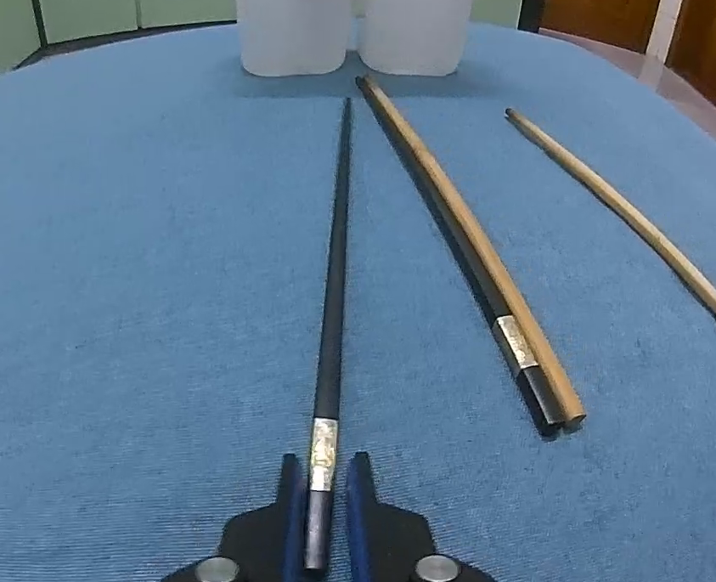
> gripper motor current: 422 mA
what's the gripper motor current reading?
422 mA
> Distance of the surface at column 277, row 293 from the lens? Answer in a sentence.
From the viewpoint of this photo, the surface at column 277, row 293 is 0.167 m away.
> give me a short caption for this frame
Chopsticks on a blue surface
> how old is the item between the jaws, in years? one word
Unknown
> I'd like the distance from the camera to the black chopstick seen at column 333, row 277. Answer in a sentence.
In this image, the depth of the black chopstick seen at column 333, row 277 is roughly 0.171 m.
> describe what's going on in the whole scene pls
Two black chopsticks and two light wooden ones lie on a blue surface, with one black and one wooden chopstick side by side. The gripper's jaws are on either side of the other black one's metallic-banded end. Two whitish containers stand at the back.
